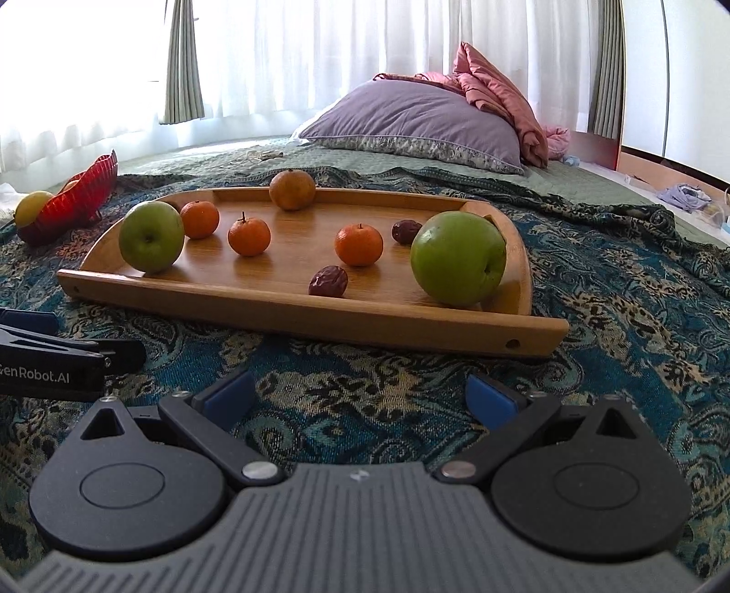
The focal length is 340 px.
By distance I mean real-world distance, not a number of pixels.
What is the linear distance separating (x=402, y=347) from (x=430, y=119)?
839 mm

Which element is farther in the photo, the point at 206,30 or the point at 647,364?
the point at 206,30

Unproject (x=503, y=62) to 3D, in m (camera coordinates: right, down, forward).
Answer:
(0.708, -1.120, 1.288)

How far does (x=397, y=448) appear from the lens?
0.13 m

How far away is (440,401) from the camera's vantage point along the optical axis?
0.488ft

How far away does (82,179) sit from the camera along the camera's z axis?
0.34 meters

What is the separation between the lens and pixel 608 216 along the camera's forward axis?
0.37 m

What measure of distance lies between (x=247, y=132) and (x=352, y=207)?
5.194 feet

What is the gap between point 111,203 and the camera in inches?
20.08

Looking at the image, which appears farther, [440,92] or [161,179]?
[440,92]

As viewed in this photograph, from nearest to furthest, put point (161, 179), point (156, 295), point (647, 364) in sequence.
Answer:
point (647, 364) → point (156, 295) → point (161, 179)

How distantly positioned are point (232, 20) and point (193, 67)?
0.33m

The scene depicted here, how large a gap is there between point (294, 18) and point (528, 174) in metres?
1.41

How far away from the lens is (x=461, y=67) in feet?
3.20

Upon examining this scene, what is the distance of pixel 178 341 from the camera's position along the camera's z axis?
0.594 ft

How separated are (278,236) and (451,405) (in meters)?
0.22

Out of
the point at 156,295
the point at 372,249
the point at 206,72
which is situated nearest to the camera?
the point at 156,295

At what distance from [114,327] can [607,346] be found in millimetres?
319

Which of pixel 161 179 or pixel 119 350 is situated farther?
pixel 161 179

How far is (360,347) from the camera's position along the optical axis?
184 mm

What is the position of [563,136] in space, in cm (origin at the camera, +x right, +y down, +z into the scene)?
(82.0, -62.4, 109.3)

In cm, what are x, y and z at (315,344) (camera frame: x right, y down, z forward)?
(-2.5, 3.0, 18.6)

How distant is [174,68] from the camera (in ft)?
4.10
